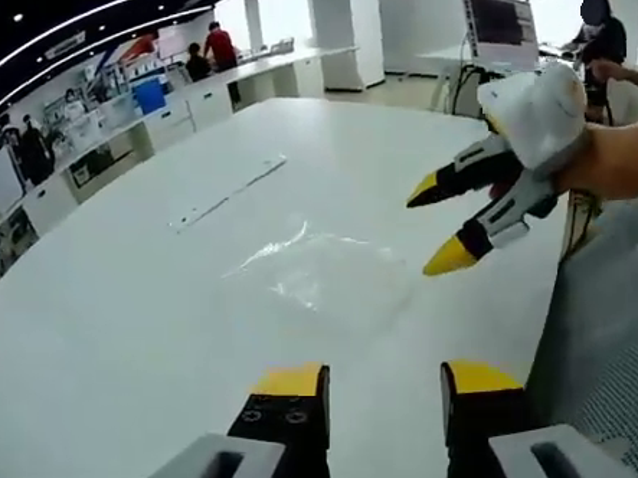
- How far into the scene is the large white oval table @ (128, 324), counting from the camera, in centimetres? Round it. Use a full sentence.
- The depth at the large white oval table @ (128, 324) is 38 cm.
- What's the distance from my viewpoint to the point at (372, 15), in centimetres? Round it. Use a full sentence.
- The depth of the point at (372, 15) is 351 cm.
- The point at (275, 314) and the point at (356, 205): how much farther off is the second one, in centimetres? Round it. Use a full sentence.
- From the viewpoint, the point at (356, 205) is farther than the point at (275, 314) by approximately 14 cm.
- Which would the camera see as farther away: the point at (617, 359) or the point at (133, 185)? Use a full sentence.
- Comparing the point at (133, 185) and the point at (617, 359), the more distant object is the point at (133, 185).
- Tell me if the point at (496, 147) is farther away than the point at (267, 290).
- no
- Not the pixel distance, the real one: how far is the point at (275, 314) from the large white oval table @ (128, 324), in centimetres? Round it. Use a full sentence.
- In the real scene, the point at (275, 314) and the large white oval table @ (128, 324) are separated by 24 cm, point to point.
